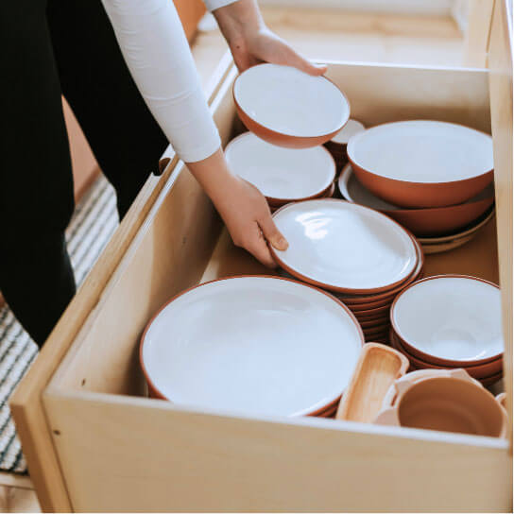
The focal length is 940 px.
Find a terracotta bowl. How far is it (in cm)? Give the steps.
Location: (419, 215)
Edge pixels: (342, 193), (478, 217)
Apparent size = √((478 − 342)² + (217 − 193)²) = 138 px
True size ≈ 20.7 cm
Distance from the camera = focal length × true size ÷ apparent size = 940 × 20.7 ÷ 138 = 141.0 cm
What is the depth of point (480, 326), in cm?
123.6
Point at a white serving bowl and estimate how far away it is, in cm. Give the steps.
Location: (251, 348)
Edge pixels: (140, 350), (361, 346)
Apparent size = √((361 − 140)² + (350 − 346)²) = 221 px
True size ≈ 27.3 cm
Distance from the camera = focal length × true size ÷ apparent size = 940 × 27.3 ÷ 221 = 116.1 cm
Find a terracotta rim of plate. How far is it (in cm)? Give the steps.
Location: (148, 324)
Edge pixels: (141, 339), (358, 322)
Apparent size = √((358 − 141)² + (339 − 322)²) = 218 px
True size ≈ 25.0 cm
Distance from the camera = focal length × true size ÷ apparent size = 940 × 25.0 ÷ 218 = 107.8 cm
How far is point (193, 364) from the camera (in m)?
1.134
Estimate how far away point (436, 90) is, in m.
1.570
